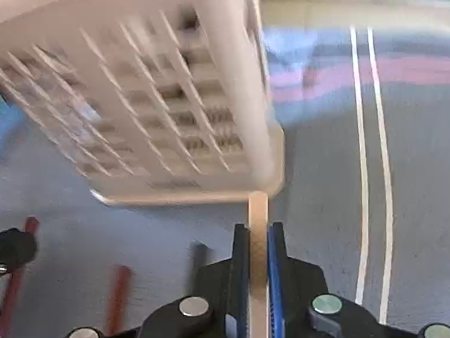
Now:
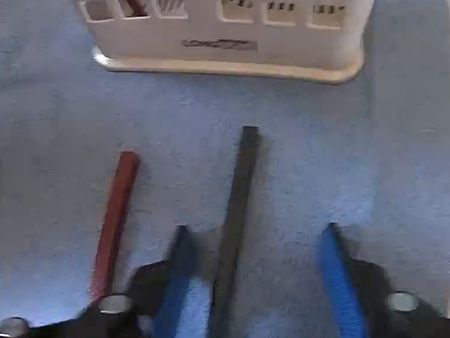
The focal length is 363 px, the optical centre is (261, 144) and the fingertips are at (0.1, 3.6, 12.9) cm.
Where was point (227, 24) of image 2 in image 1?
[173, 174]
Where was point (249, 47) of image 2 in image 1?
[193, 186]
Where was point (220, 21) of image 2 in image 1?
[168, 171]
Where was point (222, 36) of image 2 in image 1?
[174, 180]
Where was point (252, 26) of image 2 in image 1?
[189, 174]
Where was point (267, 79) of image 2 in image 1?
[211, 205]
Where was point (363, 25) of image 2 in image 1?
[276, 154]
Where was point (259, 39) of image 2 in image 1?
[198, 181]
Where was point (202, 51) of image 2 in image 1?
[164, 190]
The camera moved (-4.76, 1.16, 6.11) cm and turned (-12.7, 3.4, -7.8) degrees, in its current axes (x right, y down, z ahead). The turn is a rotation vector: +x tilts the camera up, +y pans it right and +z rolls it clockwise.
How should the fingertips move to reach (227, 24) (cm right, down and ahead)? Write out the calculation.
Same point in image 1: (173, 174)
Lens distortion: small
Without the rotation = (173, 174) rotated by (12.7, -3.4, 7.8) degrees = (151, 79)
Disparity in x = 151 - 227 = -76 px
Pixels from centre = 151 - 261 = -110 px
Depth = (focal length * move right - pixels from centre * move ahead) / disparity = (363 * (-4.76) - (-110) * 6.11) / (-76) = (-1727.88 - (-672.1)) / (-76) = -1055.78 / (-76) = 13.9 cm
Right of the camera ~ -1.4 cm
Down from the camera ~ -4.8 cm
Offset = (right, down, depth) - fingertips = (-1.4, -4.8, 13.9) - (0.1, 3.6, 12.9) = (-1.5, -8.4, 1.0) cm
Between the fingers? no
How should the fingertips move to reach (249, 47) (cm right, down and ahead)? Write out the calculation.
Same point in image 1: (193, 186)
Lens distortion: small
Without the rotation = (193, 186) rotated by (12.7, -3.4, 7.8) degrees = (171, 94)
Disparity in x = 171 - 249 = -78 px
Pixels from centre = 171 - 261 = -90 px
Depth = (focal length * move right - pixels from centre * move ahead) / disparity = (363 * (-4.76) - (-90) * 6.11) / (-78) = (-1727.88 - (-549.9)) / (-78) = -1177.98 / (-78) = 15.1 cm
Right of the camera = (x - centre x) * depth / focal length = (249 - 261) * 15.1 / 363 = -0.5 cm
Down from the camera = (y - centre y) * depth / focal length = (47 - 144) * 15.1 / 363 = -4.0 cm
Offset = (right, down, depth) - fingertips = (-0.5, -4.0, 15.1) - (0.1, 3.6, 12.9) = (-0.6, -7.6, 2.2) cm
Between the fingers? no
